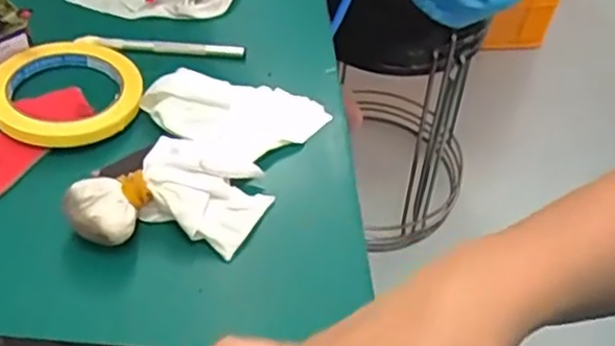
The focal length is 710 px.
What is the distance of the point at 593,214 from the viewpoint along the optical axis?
0.34 m

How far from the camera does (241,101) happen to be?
1.570 feet

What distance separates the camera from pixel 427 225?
127.5 cm

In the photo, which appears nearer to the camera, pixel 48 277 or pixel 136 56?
pixel 48 277

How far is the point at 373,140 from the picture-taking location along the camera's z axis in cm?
147.9

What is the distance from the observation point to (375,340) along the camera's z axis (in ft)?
0.95

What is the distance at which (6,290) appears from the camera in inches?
15.42

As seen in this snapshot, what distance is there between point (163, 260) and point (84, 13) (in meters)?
0.26

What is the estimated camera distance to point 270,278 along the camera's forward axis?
0.43 meters

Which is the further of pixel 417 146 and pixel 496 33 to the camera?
pixel 496 33

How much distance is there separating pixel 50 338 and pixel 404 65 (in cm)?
74.5

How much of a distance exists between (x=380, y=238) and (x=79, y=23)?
813 mm

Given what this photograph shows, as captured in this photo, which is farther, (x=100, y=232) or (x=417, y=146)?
(x=417, y=146)

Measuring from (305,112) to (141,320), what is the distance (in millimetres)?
190

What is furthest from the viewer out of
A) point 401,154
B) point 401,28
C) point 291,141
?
point 401,154

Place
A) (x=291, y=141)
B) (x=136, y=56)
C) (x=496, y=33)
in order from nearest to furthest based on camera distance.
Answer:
(x=291, y=141) < (x=136, y=56) < (x=496, y=33)

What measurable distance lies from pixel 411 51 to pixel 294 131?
54.5 cm

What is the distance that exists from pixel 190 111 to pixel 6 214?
0.432ft

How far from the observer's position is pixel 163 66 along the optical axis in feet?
1.75

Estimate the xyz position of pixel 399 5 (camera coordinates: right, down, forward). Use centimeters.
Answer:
(11.6, -21.2, 89.4)

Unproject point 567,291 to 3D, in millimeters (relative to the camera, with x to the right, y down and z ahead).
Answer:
(113, 51, 313)

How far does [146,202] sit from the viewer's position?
0.42 m

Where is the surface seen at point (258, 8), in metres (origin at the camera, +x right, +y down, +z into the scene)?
(-0.041, -0.138, 0.589)
